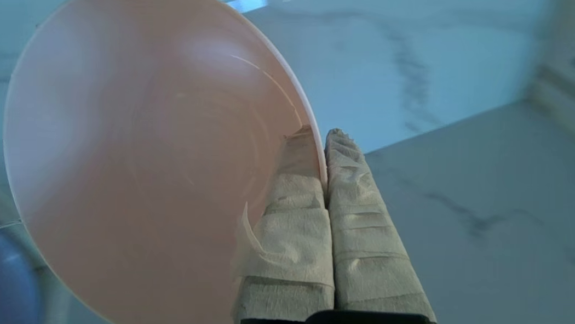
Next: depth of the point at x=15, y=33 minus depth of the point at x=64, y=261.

Looks like 6.4 inches.

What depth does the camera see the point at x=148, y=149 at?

The depth is 6.4 inches.

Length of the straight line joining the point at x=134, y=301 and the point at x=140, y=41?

~4.2 inches

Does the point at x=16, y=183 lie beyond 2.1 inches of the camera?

yep

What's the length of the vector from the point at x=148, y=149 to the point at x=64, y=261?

Somewhere around 2.3 inches.

